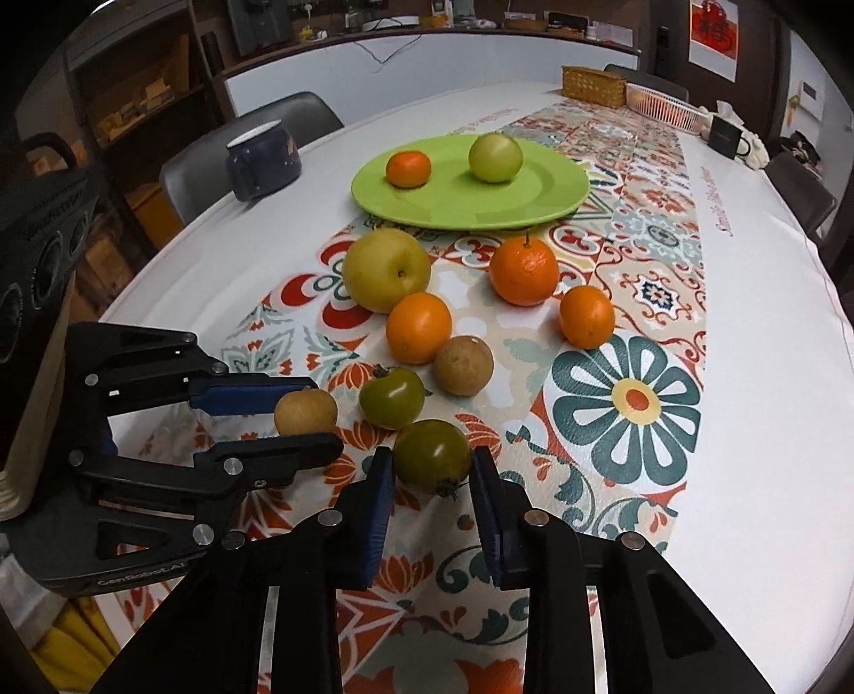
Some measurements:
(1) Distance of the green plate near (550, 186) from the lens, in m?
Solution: 0.25 metres
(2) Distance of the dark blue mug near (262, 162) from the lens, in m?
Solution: 0.30 metres
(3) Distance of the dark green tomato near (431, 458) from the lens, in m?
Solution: 0.10 metres
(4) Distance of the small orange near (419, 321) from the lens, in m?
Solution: 0.15 metres
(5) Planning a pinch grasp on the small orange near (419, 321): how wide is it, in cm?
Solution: 3 centimetres
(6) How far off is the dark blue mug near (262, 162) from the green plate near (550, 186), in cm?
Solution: 32 centimetres
